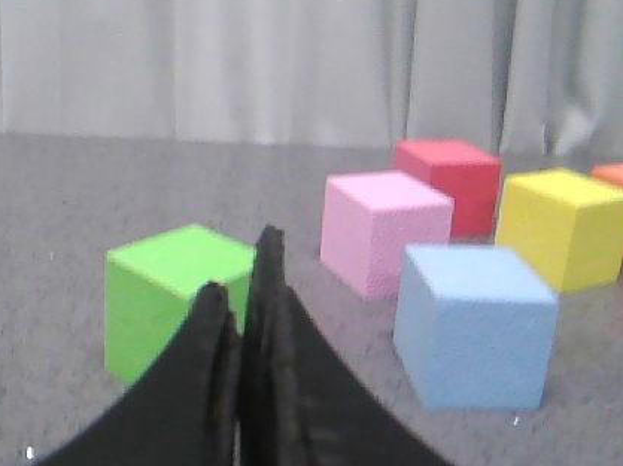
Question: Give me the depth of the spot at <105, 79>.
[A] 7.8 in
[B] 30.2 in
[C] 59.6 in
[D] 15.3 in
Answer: [B]

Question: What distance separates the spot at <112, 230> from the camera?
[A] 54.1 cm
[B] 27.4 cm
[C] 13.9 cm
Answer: [A]

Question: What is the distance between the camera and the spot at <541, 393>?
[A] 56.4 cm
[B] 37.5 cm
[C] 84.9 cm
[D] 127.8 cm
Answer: [B]

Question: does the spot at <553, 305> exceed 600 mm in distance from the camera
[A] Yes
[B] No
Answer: [B]

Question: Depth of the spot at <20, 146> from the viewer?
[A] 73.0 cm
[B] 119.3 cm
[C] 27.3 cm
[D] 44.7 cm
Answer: [A]

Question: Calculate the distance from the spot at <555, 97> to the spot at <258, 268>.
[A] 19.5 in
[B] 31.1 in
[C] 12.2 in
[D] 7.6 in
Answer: [B]

